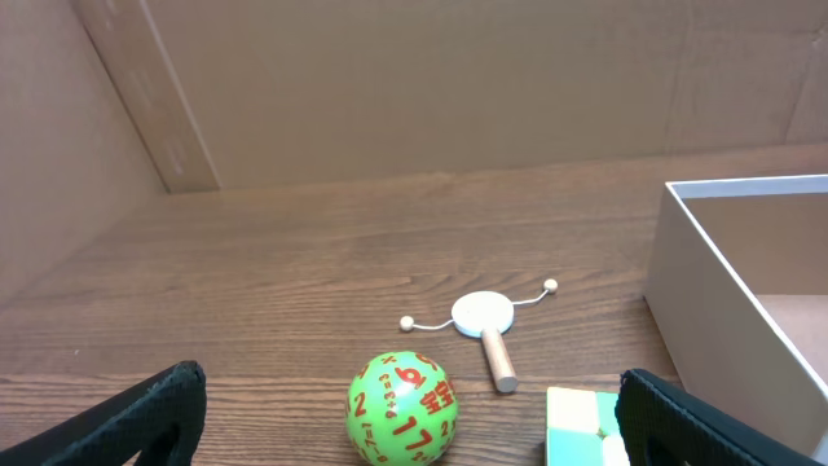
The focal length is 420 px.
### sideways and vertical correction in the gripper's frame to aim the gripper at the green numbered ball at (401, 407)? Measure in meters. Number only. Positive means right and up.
(-0.006, -0.103)

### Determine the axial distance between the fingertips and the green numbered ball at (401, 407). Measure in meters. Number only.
0.085

